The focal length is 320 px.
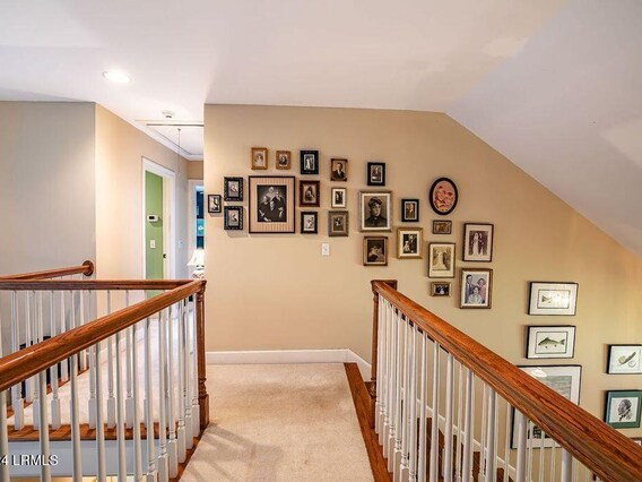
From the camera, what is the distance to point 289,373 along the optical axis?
112 inches

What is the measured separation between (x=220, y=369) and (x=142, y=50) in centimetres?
257

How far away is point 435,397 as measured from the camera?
1.28 m

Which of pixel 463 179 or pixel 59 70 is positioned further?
pixel 463 179

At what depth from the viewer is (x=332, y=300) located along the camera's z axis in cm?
308

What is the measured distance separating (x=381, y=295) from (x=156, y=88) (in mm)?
2497

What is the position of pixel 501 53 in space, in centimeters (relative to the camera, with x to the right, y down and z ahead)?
(118, -122, 207)

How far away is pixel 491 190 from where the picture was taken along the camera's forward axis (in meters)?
3.13

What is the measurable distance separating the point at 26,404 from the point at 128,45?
2.58 meters

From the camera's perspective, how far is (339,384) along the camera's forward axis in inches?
104

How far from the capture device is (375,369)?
6.82 feet

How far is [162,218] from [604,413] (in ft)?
18.8

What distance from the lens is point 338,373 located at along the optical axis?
283cm

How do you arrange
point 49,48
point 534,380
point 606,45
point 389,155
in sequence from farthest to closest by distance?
point 389,155 > point 49,48 > point 606,45 > point 534,380

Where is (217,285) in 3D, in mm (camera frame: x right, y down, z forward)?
(-974, 423, 3042)

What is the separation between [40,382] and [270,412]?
1.58m

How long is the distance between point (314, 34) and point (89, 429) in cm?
277

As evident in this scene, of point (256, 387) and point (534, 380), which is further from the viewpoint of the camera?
point (256, 387)

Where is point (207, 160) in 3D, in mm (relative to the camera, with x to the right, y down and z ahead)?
(-1055, -750, 3001)

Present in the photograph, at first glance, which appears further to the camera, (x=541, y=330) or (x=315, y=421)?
(x=541, y=330)

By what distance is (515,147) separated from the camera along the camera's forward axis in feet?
9.53

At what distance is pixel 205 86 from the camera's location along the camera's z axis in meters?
2.64

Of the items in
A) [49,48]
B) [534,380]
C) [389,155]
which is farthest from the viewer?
[389,155]
